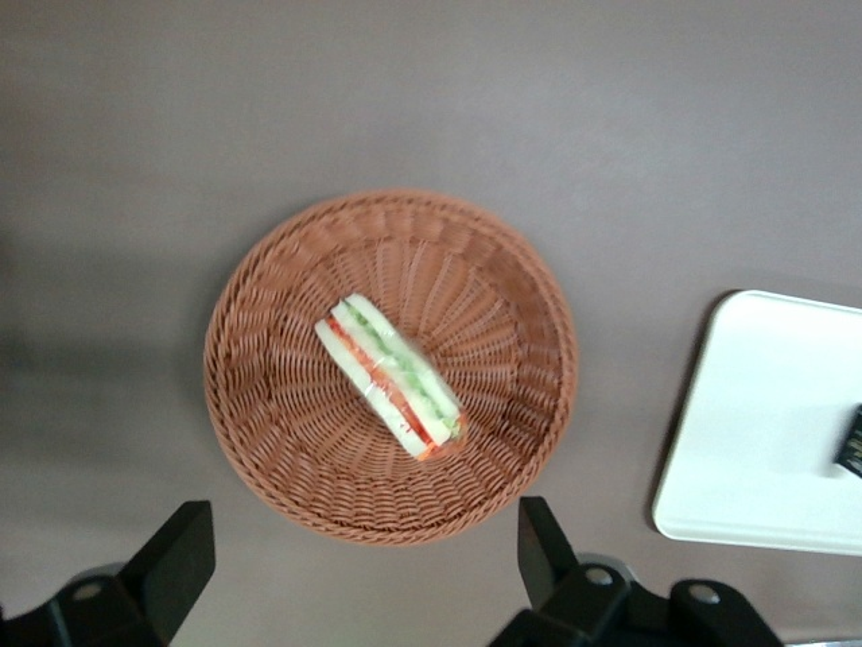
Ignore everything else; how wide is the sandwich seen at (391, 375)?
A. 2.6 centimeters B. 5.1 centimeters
B
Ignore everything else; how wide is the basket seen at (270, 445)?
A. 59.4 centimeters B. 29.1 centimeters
B
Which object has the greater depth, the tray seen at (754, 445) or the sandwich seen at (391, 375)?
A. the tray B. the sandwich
A
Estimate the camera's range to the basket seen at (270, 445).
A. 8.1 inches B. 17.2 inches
B
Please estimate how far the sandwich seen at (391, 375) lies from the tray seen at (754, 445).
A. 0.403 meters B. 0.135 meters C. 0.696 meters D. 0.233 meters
A
